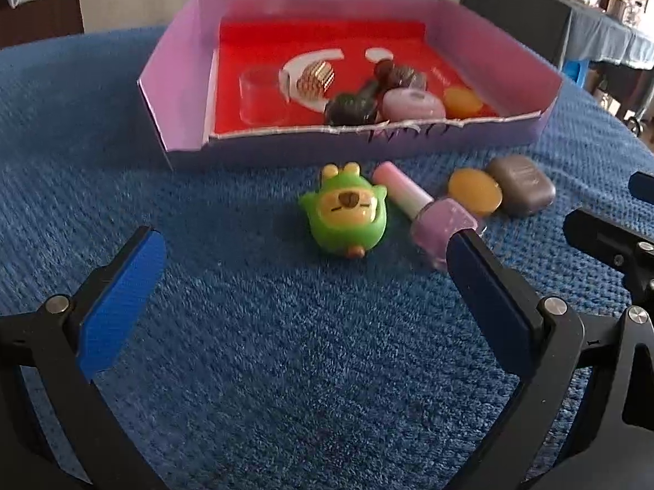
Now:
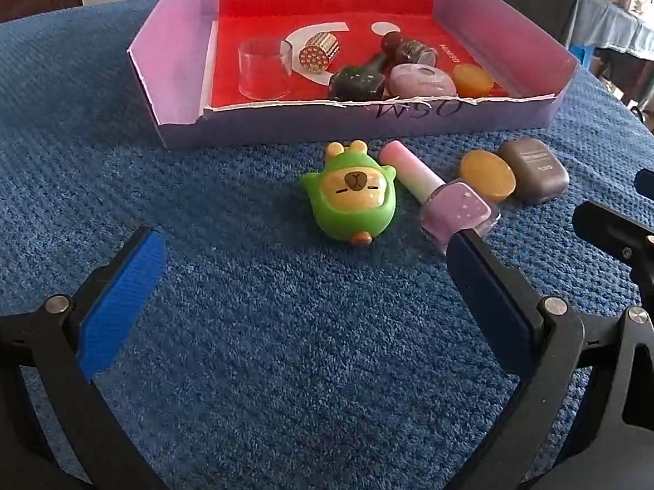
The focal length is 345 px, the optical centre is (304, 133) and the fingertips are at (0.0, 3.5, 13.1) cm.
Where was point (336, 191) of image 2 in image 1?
[331, 209]
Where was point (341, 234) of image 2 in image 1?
[337, 248]
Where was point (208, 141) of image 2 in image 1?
[212, 166]
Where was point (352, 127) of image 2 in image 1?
[347, 150]
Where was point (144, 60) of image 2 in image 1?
[151, 89]
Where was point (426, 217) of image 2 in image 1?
[417, 232]
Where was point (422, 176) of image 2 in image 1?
[412, 195]
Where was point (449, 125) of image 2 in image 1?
[439, 145]
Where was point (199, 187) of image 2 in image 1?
[204, 208]
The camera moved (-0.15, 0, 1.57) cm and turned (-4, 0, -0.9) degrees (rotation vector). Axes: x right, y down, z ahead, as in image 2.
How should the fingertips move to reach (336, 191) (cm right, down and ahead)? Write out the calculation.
In image 1: (331, 209)
Lens distortion: small
With the camera's turn undone = (331, 209) rotated by (4, 0, 0.9) degrees = (330, 184)
Shift in y = 184 - 191 = -7 px, too small to triangulate
Depth ~ 15.0 cm
Right of the camera = (x - centre x) * depth / focal length = (336 - 304) * 15.0 / 345 = 1.4 cm
Down from the camera = (y - centre y) * depth / focal length = (191 - 133) * 15.0 / 345 = 2.5 cm
From the fingertips = (right, down, depth) - fingertips = (1.4, 2.5, 15.0) - (0.0, 3.5, 13.1) = (1.4, -1.0, 1.9) cm
Between the fingers? no
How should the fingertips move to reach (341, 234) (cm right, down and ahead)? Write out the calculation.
In image 1: (337, 248)
Lens distortion: too large to triangulate
Depth ~ 14.9 cm
Right of the camera ~ 1.7 cm
Down from the camera ~ 4.5 cm
From the fingertips = (right, down, depth) - fingertips = (1.7, 4.5, 14.9) - (0.0, 3.5, 13.1) = (1.7, 1.0, 1.8) cm
Between the fingers? maybe
